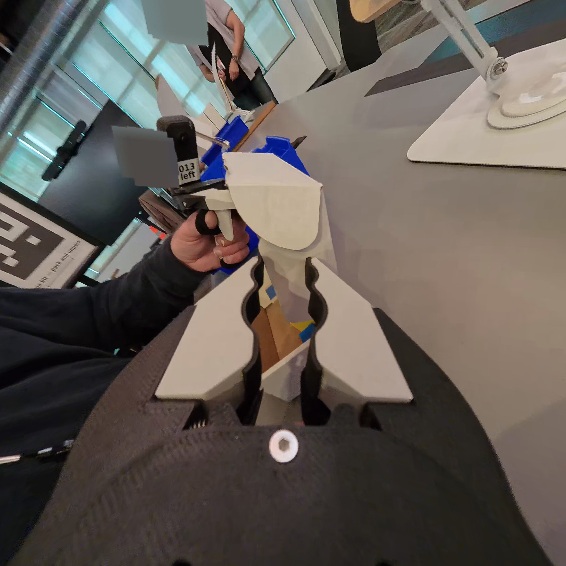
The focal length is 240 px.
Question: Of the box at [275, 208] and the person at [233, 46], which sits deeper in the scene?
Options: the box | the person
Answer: the person

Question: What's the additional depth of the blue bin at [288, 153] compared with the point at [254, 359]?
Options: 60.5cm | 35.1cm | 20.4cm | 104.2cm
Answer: 35.1cm

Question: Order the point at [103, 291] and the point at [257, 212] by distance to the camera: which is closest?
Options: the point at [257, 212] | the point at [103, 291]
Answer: the point at [257, 212]

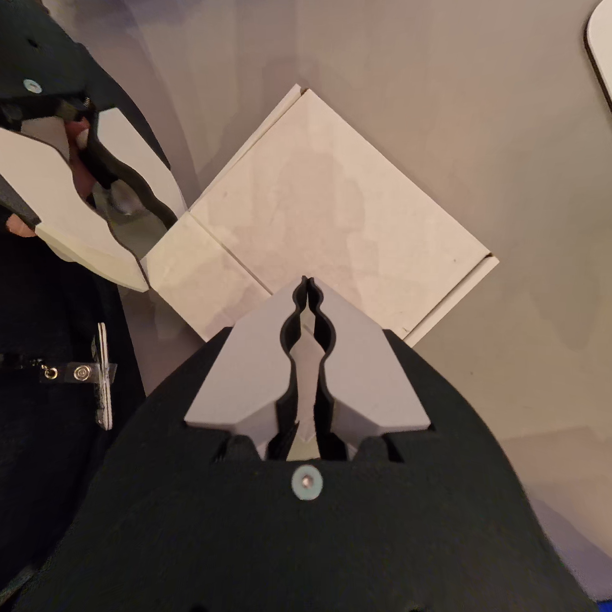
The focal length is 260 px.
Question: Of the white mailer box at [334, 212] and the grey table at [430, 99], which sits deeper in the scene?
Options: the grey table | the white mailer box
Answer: the grey table

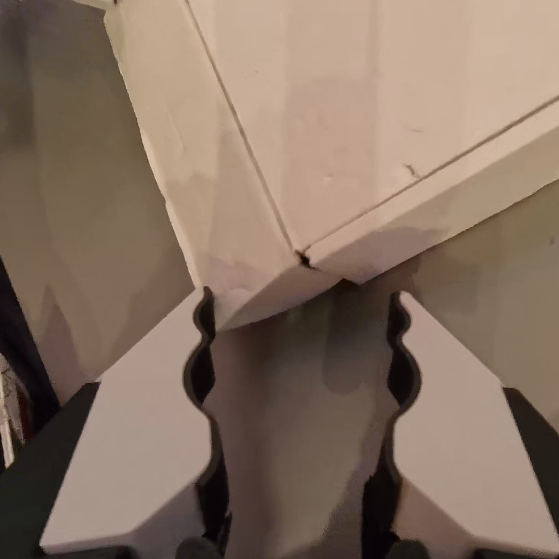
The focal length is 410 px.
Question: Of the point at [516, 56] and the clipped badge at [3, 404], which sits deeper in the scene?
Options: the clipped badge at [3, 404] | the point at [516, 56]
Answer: the clipped badge at [3, 404]

